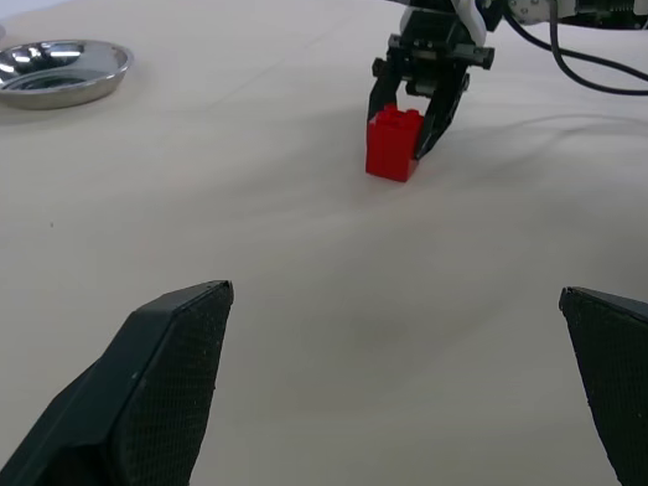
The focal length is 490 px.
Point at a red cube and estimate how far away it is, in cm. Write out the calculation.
Position in the image: (392, 144)
Edge pixels: (384, 178), (398, 108)
Span in pixels = √((398 − 384)² + (178 − 108)²) = 71 px
True span ≈ 4.8 cm
Depth = focal length × true span / span in pixels = 490 × 4.8 / 71 = 33.1 cm
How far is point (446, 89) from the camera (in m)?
0.352
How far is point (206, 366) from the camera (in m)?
0.086
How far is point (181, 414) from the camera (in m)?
0.074
